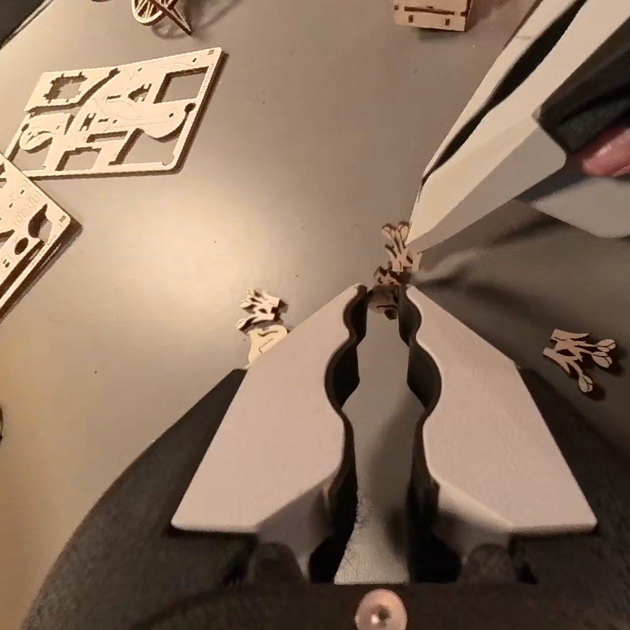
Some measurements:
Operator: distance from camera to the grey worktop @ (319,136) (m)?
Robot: 0.218
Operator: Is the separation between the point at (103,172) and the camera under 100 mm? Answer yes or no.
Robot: no
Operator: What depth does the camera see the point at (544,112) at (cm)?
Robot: 8.8
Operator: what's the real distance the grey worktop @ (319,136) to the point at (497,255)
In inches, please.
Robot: 4.5
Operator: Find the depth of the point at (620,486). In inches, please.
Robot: 2.4
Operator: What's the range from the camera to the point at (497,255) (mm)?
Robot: 151
